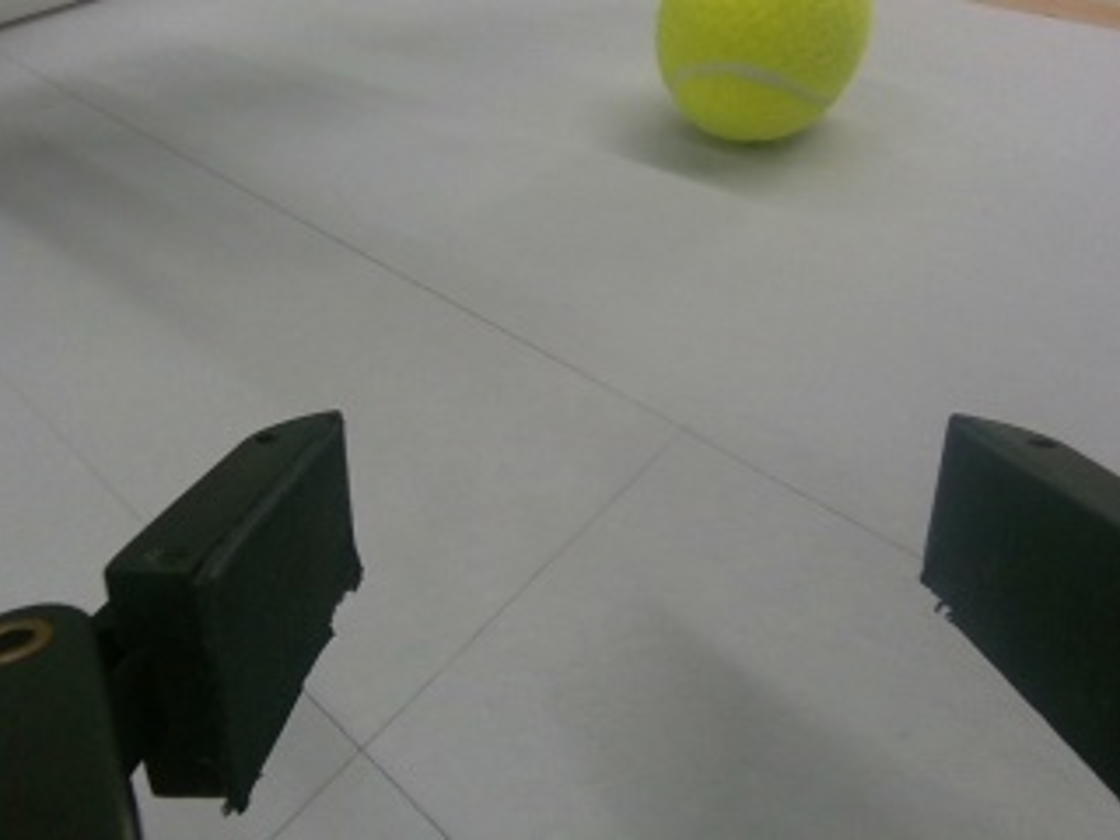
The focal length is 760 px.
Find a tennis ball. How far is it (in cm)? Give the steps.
Pixel: (757, 57)
Endpoints: (663, 70), (852, 70)
Size in pixels = 852 - 663 = 189 px
True size ≈ 5.7 cm
Depth = focal length × true size / size in pixels = 760 × 5.7 / 189 = 22.9 cm
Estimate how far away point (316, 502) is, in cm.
8.7
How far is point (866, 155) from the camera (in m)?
0.25
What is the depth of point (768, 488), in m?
0.16
